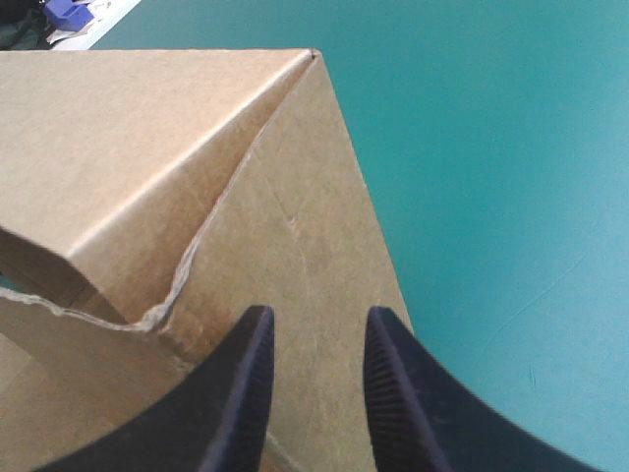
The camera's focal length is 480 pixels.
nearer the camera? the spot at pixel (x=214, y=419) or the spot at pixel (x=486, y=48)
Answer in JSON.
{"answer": "spot at pixel (x=214, y=419)"}
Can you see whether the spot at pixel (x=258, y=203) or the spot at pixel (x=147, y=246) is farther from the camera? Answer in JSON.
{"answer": "spot at pixel (x=258, y=203)"}
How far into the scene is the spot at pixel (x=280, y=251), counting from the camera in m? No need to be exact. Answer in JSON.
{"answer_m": 0.15}
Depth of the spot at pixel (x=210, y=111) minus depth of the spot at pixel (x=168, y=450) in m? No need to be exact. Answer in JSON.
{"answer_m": 0.07}
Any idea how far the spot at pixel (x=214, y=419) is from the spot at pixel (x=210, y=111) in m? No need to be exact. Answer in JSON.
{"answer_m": 0.09}
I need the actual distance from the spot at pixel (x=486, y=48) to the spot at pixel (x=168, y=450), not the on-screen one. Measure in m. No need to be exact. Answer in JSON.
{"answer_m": 0.40}
